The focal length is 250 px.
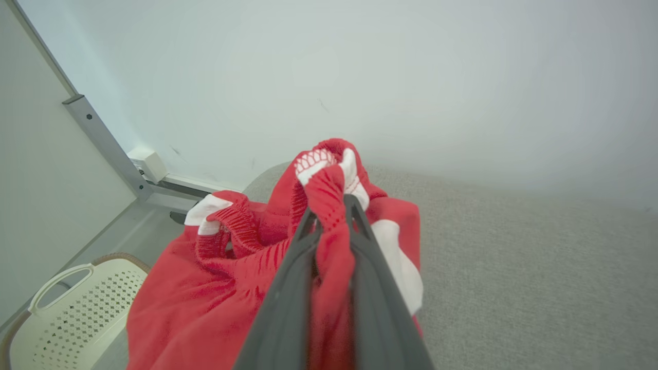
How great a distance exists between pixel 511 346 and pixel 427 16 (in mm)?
355

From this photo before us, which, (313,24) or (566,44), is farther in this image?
(313,24)

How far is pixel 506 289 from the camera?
7.51 inches

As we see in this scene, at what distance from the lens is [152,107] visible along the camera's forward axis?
0.564 meters

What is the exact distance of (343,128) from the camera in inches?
17.08

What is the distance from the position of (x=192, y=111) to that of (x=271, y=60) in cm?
24.1

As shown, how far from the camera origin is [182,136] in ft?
1.940

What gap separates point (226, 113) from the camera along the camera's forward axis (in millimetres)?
501

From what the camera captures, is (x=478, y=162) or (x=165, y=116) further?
(x=165, y=116)

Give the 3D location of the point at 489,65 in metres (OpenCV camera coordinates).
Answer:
(0.205, -0.167, 0.309)

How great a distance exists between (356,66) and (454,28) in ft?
0.435

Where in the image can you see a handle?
[61, 275]

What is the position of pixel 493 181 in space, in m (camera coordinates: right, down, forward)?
(0.269, -0.023, 0.401)

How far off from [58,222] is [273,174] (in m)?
0.517

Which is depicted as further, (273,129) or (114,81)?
(114,81)

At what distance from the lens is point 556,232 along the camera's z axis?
0.237 metres

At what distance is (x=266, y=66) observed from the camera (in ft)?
1.354

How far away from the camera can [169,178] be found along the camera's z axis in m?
0.717
